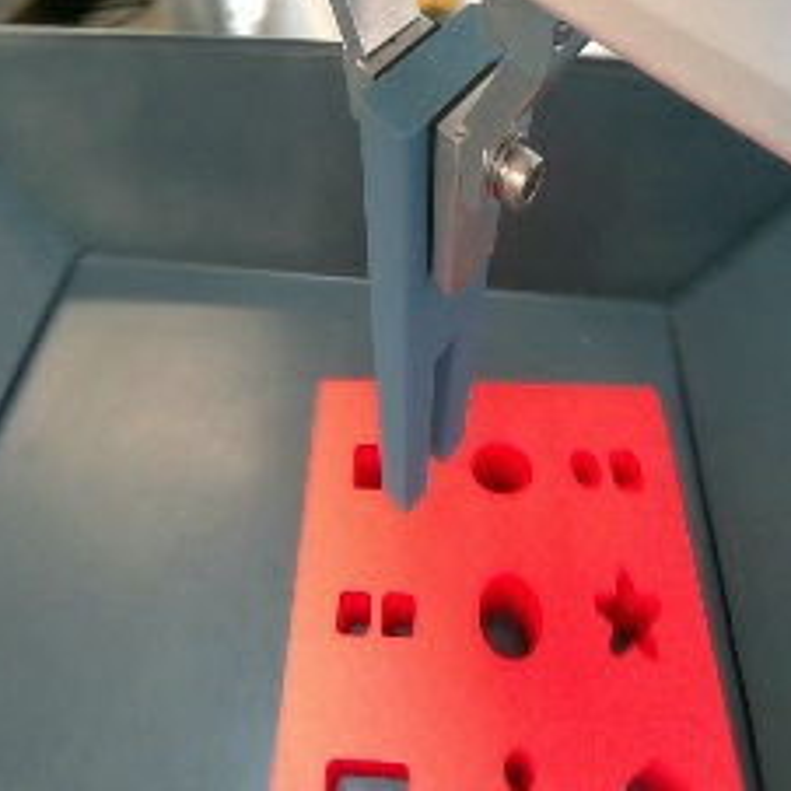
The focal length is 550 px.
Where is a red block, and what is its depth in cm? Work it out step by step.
Pixel: (537, 617)
Edge pixels: (299, 586), (698, 586)
Span in the image = 698 − 299 = 399 px
Actual span ≈ 22.6 cm
Distance = focal length × actual span / span in the image = 550 × 22.6 / 399 = 31.2 cm
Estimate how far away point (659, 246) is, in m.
0.435
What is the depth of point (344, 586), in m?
0.310
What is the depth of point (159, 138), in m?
0.427
